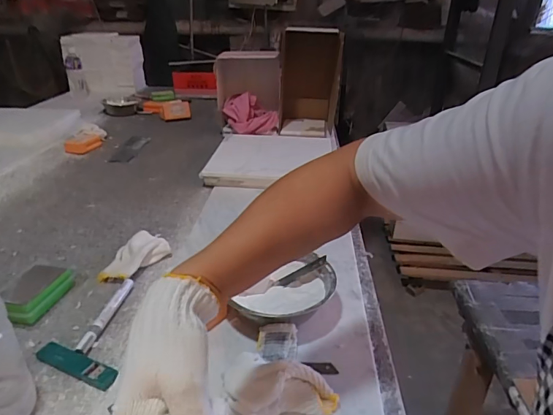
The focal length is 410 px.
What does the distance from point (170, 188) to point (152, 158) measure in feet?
0.816

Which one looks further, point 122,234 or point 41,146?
point 41,146

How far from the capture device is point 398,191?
0.334 meters

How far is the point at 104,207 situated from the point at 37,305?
32.1 cm

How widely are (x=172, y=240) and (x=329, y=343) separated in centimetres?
36.6

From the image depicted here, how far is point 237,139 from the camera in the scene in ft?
3.805

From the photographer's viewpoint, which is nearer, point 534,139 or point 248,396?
point 534,139

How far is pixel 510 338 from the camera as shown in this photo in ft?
2.372

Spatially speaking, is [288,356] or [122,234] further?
[122,234]

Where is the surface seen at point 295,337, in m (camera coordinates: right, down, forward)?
(0.024, 0.163, 0.514)

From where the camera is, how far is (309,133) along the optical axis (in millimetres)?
1331

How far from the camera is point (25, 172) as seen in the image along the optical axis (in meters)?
1.015

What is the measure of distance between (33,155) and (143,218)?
0.549m

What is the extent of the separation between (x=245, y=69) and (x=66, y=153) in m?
0.582

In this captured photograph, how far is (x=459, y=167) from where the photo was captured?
0.937ft

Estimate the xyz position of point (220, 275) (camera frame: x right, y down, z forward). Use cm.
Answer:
(-4.3, 5.3, 32.1)

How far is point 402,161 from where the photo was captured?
0.323 m

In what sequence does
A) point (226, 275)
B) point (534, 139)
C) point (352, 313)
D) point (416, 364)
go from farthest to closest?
point (416, 364) > point (352, 313) > point (226, 275) > point (534, 139)

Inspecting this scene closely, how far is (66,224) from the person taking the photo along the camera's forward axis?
800mm

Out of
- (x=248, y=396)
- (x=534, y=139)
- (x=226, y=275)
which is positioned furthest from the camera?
(x=248, y=396)

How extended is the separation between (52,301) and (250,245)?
401 mm

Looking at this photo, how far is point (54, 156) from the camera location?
115.1cm

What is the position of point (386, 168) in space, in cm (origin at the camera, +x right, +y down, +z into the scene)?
(9.0, -3.2, 33.5)
